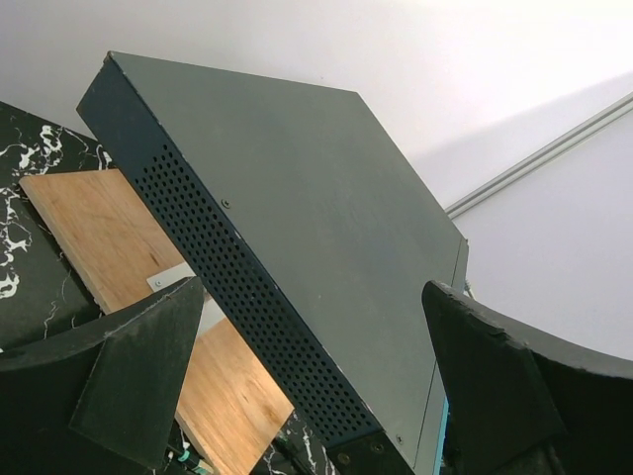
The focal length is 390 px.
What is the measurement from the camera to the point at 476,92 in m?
0.72

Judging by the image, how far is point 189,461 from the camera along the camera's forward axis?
42.2cm

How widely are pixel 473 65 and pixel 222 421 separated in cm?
67.8

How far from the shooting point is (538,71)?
2.356 feet

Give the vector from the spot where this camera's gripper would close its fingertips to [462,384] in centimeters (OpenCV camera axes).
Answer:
(4.4, 2.3, -3.7)

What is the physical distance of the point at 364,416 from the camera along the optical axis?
0.20 meters

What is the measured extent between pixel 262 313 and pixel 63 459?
135 mm

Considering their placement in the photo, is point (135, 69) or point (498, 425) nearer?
point (498, 425)

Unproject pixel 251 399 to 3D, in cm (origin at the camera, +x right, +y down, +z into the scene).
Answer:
(-9.0, 21.6, 52.3)

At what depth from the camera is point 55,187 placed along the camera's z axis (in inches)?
18.45

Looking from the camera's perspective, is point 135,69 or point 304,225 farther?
point 304,225

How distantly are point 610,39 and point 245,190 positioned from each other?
82.5 cm

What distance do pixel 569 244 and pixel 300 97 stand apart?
2.675 ft

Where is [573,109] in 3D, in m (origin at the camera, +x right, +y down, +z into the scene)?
(0.568, -0.293, 0.849)

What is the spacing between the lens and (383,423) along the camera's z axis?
0.658 feet

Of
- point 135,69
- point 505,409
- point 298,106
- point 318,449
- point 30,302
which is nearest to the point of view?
point 505,409

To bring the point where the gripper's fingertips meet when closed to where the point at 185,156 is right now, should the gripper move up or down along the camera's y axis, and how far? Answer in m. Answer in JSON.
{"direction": "up", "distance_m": 0.063}

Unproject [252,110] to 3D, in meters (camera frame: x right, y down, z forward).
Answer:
(-0.048, -0.096, 0.283)

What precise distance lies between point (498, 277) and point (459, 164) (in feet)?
1.01

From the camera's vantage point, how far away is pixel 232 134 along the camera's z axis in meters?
0.24

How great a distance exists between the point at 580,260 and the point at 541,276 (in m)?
0.09

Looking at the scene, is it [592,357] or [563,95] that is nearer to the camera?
[592,357]

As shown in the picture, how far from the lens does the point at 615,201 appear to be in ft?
2.83

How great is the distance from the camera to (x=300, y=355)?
0.681 ft

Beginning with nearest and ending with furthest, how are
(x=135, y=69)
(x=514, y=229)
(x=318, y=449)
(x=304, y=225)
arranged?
1. (x=135, y=69)
2. (x=304, y=225)
3. (x=318, y=449)
4. (x=514, y=229)

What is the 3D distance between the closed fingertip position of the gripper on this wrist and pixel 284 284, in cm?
5.5

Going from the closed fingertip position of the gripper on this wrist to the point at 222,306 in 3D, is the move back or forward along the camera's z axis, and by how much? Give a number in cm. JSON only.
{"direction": "forward", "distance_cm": 6.7}
